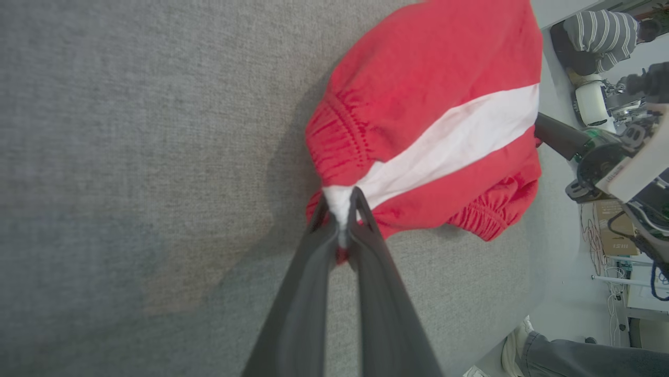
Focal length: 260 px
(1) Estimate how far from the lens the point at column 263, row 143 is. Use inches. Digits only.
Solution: 4.1
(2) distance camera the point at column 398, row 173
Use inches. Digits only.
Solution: 5.1
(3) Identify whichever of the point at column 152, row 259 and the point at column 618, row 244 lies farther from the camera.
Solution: point at column 618, row 244
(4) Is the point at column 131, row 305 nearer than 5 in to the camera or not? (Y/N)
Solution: Y
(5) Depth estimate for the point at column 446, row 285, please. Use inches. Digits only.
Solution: 6.9
